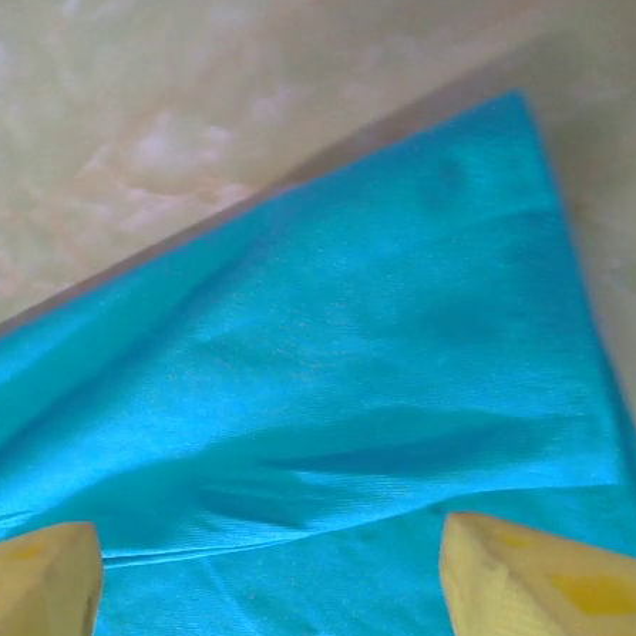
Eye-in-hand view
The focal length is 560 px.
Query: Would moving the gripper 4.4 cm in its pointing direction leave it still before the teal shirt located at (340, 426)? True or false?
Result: True
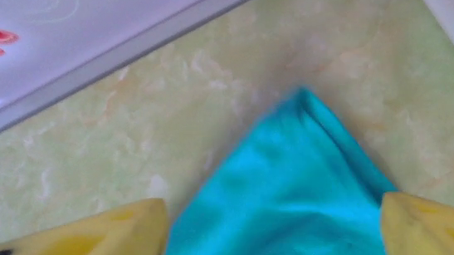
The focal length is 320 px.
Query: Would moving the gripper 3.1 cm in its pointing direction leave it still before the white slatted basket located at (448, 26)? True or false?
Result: True
